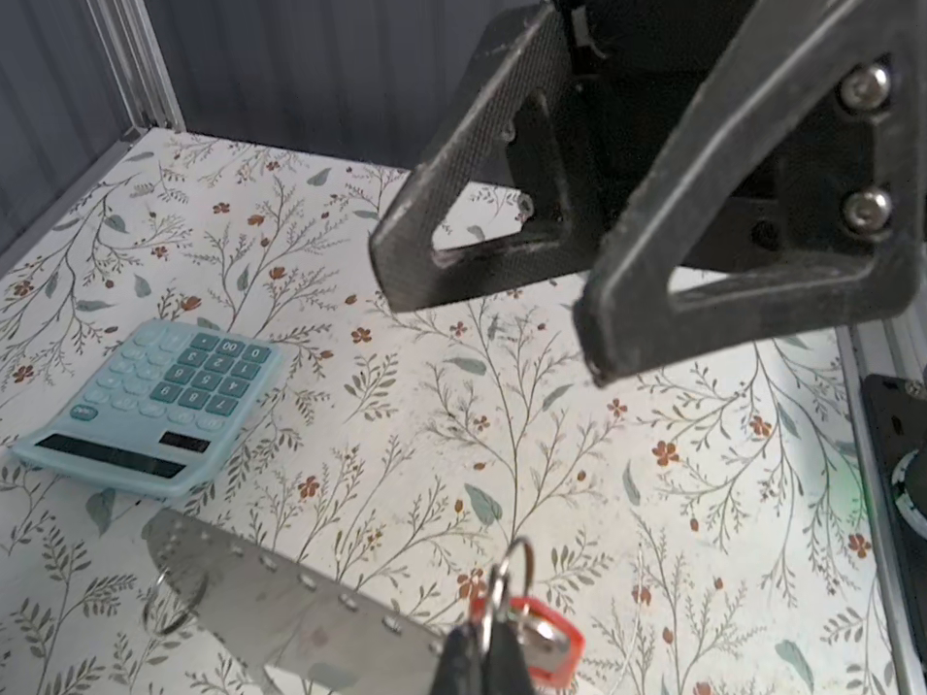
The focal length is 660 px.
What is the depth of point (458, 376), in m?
0.51
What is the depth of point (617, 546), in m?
0.42
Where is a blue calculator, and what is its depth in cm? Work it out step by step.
Location: (144, 434)
Edges: (89, 482), (246, 337)
Span in pixels = sqrt((246 - 89)^2 + (482 - 337)^2) = 214 px
Real span: about 14.4 cm
Depth = focal length * real span / span in pixels = 660 * 14.4 / 214 = 44.4 cm
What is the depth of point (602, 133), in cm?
17.3
